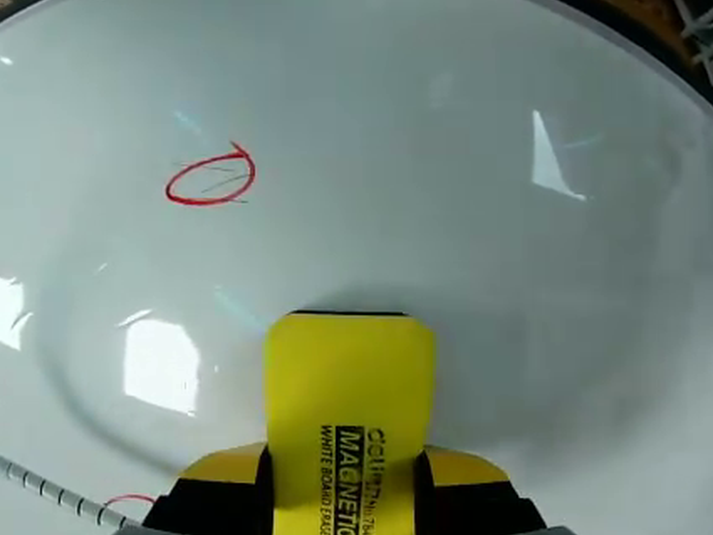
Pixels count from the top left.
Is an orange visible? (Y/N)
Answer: N
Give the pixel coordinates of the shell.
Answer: no shell visible
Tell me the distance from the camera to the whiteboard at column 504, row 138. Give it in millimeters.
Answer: roughly 129 mm
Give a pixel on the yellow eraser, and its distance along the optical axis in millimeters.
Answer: column 351, row 408, 87 mm
